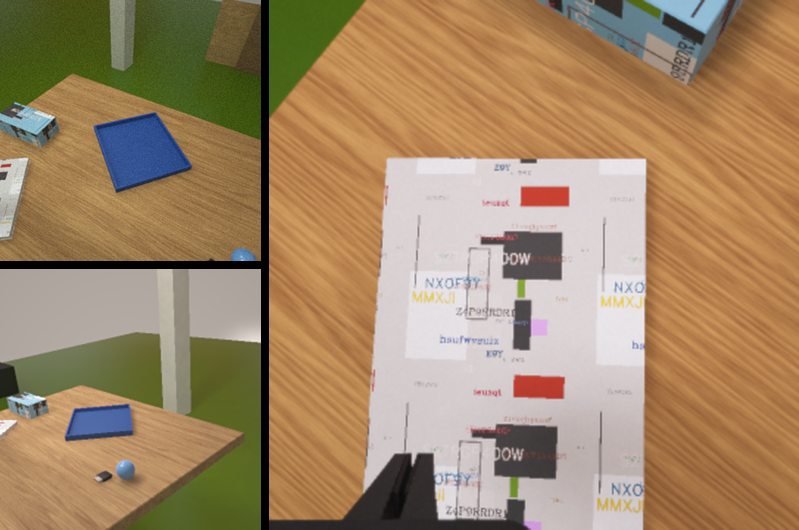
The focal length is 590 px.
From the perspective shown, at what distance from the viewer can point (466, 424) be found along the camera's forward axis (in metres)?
0.27

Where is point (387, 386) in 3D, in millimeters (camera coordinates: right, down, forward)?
(-68, 56, 271)

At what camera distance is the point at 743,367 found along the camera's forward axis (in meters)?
0.27

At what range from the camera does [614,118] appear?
0.29 metres

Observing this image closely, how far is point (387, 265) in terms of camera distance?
0.28 metres

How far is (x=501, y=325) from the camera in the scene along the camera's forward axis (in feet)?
0.88

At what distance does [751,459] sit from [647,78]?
0.19 metres

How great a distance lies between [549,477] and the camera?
25.8 centimetres

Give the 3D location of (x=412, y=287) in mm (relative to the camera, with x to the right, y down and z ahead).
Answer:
(-57, 11, 276)

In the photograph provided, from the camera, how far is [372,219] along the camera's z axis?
11.78 inches

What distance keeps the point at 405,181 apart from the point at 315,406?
11.9cm

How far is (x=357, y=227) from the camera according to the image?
300 millimetres

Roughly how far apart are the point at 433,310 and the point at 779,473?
0.569 ft

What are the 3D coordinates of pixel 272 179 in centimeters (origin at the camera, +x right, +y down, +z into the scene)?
(-13.7, -4.4, 30.8)

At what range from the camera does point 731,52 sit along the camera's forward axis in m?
0.29
